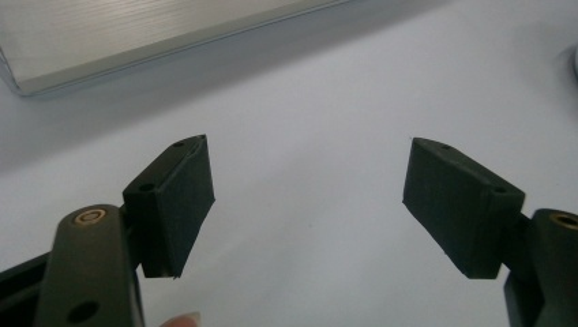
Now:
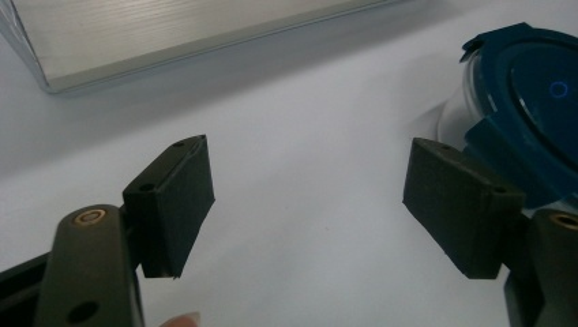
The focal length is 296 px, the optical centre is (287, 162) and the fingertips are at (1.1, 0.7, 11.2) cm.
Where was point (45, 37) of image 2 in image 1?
[15, 38]
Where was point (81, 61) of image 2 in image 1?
[53, 62]
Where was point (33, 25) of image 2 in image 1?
[3, 26]
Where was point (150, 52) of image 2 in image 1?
[126, 50]
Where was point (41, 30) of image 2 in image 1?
[11, 31]
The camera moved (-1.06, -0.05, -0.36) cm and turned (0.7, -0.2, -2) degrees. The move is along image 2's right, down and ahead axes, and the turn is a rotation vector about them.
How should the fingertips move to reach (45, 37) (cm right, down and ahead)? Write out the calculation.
Same point in image 1: (15, 38)
Lens distortion: small
With the camera's turn undone = (15, 38) rotated by (-0.7, 0.2, 2) degrees = (23, 33)
Shift in x = 23 - 45 = -22 px
Pixels from centre = 23 - 287 = -264 px
Depth = (focal length × move right - pixels from centre × move ahead) / shift = (296 × (-1.06) - (-264) × (-0.36)) / (-22) = (-313.76 - 95.04) / (-22) = -408.8 / (-22) = 18.6 cm
Right of the camera ≈ -15.4 cm
Down from the camera ≈ -8.0 cm
From the fingertips = (right, down, depth) - fingertips = (-15.4, -8.0, 18.6) - (1.1, 0.7, 11.2) = (-16.5, -8.7, 7.4) cm
Between the fingers? no
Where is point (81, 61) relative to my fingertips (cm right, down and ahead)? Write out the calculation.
Same point in image 1: (53, 62)
Lens distortion: small
With the camera's turn undone = (53, 62) rotated by (-0.7, 0.2, 2) degrees = (59, 58)
Shift in x = 59 - 81 = -22 px
Pixels from centre = 59 - 287 = -228 px
Depth = (focal length × move right - pixels from centre × move ahead) / shift = (296 × (-1.06) - (-228) × (-0.36)) / (-22) = (-313.76 - 82.08) / (-22) = -395.84 / (-22) = 18.0 cm
Right of the camera ≈ -12.7 cm
Down from the camera ≈ -6.2 cm
From the fingertips = (right, down, depth) - fingertips = (-12.7, -6.2, 18.0) - (1.1, 0.7, 11.2) = (-13.8, -6.9, 6.8) cm
Between the fingers? no
